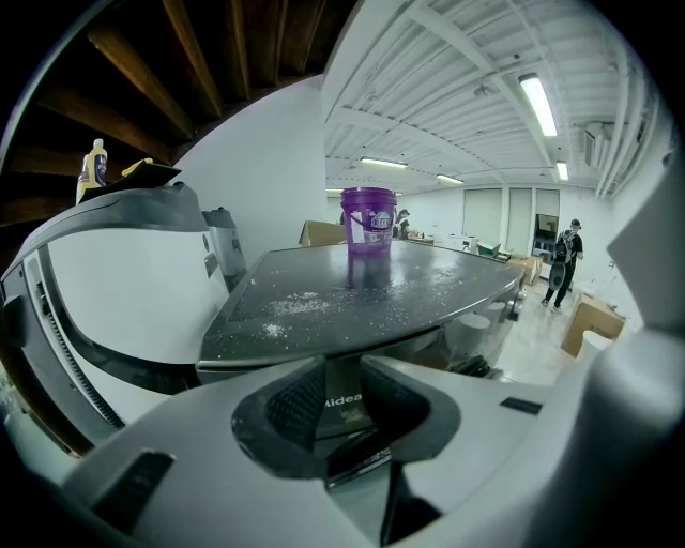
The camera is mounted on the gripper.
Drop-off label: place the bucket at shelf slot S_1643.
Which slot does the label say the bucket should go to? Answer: The label says it should go to slot S_1643.
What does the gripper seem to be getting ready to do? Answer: It seems to be facing a messy dark surface with a container on it, perhaps to pick something up or clean, but the exact task isn't clear.
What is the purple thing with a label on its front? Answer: A purple bucket
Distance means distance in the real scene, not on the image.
Distance between the point at (x=477, y=316) and the point at (x=330, y=303) please Answer: 7.3 in
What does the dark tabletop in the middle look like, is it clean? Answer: It is a dark, shiny surface with white powder or crumbs scattered on it.
Using depth, how far is the spot at pixel (x=338, y=406) from the purple bucket at pixel (x=369, y=219)? Answer: 16.4 in
